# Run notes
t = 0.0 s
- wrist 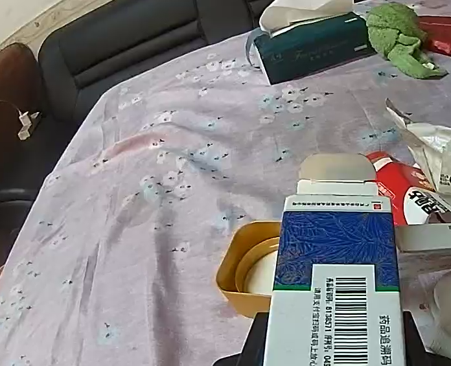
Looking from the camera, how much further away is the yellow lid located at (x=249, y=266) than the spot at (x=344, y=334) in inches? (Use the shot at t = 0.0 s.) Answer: Around 8.0 in.
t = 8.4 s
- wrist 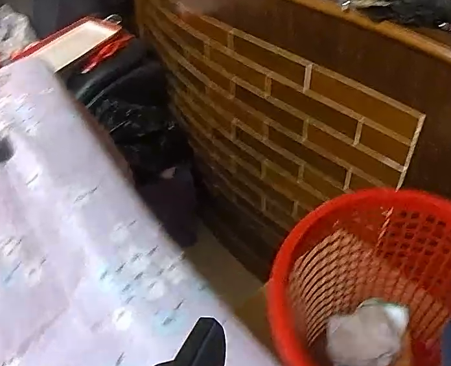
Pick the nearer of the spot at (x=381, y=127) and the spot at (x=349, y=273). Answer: The spot at (x=349, y=273).
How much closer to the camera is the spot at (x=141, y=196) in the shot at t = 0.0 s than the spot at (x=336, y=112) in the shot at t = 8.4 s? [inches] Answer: 7.3 in.
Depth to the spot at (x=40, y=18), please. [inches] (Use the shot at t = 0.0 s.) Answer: Around 69.7 in.
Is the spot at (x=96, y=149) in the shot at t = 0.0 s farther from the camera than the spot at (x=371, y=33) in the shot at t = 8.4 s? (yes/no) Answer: Yes.
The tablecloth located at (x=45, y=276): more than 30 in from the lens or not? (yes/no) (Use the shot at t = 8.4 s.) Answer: No.
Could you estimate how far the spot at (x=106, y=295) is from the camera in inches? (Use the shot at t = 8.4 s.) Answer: Around 11.9 in.
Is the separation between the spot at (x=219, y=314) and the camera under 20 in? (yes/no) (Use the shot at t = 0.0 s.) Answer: Yes.
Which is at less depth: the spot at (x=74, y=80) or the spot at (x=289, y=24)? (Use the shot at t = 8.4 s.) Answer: The spot at (x=289, y=24).
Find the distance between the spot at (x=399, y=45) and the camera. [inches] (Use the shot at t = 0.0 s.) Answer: Around 16.8 in.
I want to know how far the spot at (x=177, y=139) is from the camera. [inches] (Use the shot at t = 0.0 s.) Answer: Around 19.4 in.
